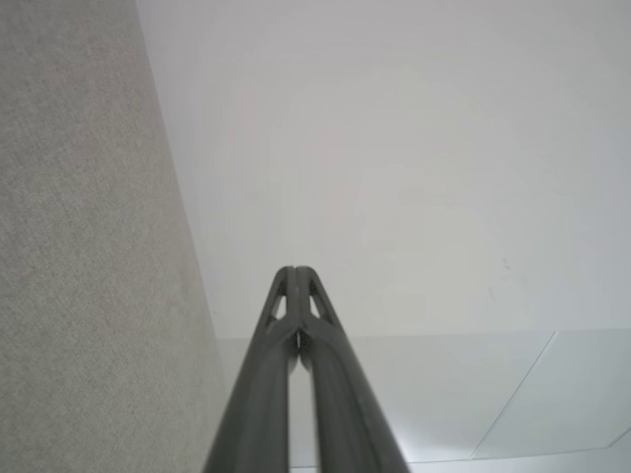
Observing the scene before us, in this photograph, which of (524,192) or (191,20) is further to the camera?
(524,192)

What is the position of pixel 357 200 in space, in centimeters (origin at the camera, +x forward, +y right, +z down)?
(59.7, 7.6, -6.8)

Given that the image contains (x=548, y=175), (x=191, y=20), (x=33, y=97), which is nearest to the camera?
(x=33, y=97)

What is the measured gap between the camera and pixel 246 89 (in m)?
0.493

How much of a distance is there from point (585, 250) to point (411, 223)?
34.6cm

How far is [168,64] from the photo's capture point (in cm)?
47.0

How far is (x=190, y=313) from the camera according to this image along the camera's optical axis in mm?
392

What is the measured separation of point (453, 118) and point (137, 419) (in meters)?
0.559

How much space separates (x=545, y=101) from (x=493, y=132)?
8.0 cm

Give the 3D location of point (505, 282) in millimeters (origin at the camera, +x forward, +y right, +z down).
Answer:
(691, 396, 95)

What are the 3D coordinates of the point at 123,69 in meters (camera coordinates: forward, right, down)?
(0.242, -0.153, -0.134)

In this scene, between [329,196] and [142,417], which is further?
[329,196]

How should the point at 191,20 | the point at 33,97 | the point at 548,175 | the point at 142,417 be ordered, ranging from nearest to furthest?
the point at 33,97 < the point at 142,417 < the point at 191,20 < the point at 548,175

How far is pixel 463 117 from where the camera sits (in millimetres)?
509

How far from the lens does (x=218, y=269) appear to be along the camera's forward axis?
707 millimetres

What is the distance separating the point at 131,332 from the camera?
0.817 feet

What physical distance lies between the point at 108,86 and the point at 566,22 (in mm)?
559

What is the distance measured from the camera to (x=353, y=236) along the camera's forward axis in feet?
2.097

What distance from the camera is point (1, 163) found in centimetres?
13.9

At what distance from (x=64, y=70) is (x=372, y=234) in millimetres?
536

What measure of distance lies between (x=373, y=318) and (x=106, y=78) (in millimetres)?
682

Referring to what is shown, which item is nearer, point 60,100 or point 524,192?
point 60,100

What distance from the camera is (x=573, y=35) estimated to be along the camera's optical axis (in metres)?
0.429
